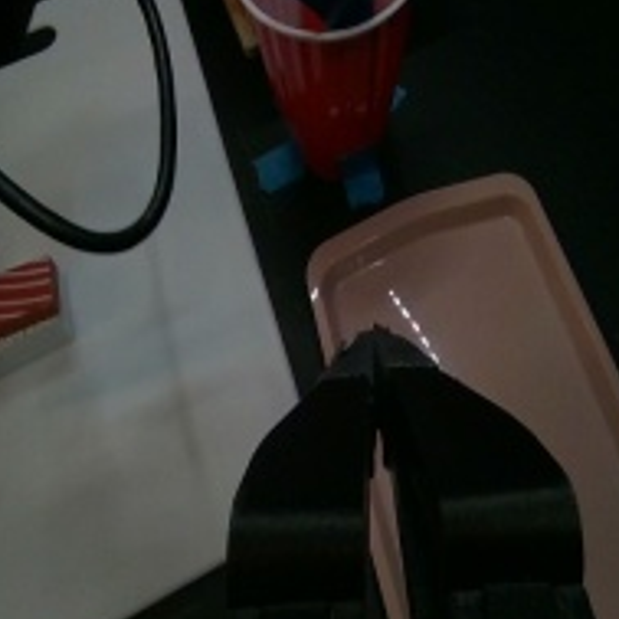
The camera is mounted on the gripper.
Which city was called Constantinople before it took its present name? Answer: Istanbul, in Turkey, was formerly called Constantinople.
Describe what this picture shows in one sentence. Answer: In a dimly lit view, a black gripper reaches over a pinkish tray on a dark surface, with a red cup held by blue tape nearby and a white surface with a black cable and a red-and-white striped object to the left.
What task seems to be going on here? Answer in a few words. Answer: Possibly tabletop pick-and-place
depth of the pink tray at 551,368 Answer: 11.4 in, roughly.
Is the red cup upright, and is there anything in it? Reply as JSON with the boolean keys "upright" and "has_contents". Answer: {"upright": true, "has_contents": true}
